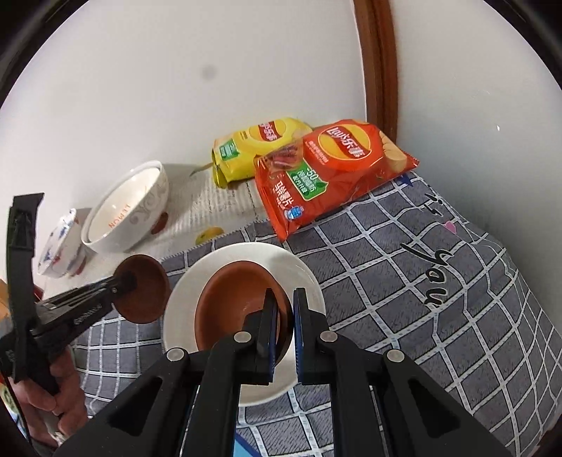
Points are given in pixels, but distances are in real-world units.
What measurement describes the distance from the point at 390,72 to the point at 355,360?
0.48m

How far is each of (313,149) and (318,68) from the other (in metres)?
0.25

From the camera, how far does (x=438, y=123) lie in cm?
28.0

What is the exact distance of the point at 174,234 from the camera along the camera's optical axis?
0.934 ft

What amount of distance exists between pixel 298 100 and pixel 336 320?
39.8 centimetres

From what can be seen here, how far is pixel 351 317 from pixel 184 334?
0.454 ft

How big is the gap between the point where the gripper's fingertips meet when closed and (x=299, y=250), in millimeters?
95

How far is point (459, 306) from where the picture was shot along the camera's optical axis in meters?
0.14

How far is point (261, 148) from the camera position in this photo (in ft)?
0.99

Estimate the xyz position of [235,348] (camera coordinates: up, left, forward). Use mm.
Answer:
(-38, 17, 68)

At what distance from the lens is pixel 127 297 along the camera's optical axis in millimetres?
174

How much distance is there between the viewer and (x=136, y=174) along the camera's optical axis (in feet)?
1.12

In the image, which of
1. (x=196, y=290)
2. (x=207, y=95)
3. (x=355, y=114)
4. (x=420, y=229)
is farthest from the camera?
(x=355, y=114)

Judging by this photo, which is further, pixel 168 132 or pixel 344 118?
pixel 344 118

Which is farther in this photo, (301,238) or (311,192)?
(301,238)

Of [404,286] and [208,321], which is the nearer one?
[208,321]

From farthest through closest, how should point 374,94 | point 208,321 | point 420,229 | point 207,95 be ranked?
point 374,94 > point 207,95 > point 420,229 > point 208,321

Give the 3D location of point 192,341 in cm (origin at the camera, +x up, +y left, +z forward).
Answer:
(-8.0, 7.3, 14.6)

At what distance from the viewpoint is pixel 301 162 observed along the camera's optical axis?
0.750 feet

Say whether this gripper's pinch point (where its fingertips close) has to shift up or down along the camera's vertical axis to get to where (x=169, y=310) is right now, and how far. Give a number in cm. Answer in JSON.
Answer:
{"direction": "down", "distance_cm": 2.0}

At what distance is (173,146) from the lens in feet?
1.17

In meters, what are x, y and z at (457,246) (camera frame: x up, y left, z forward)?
(-0.007, -0.172, 0.166)

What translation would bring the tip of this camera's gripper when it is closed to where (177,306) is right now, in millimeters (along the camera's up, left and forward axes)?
(-18, 88, 24)

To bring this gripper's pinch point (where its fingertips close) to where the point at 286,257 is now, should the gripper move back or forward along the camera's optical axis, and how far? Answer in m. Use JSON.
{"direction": "forward", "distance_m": 0.032}

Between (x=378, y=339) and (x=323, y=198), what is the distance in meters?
0.14

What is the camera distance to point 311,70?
1.070 ft

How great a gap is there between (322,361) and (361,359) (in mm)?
14
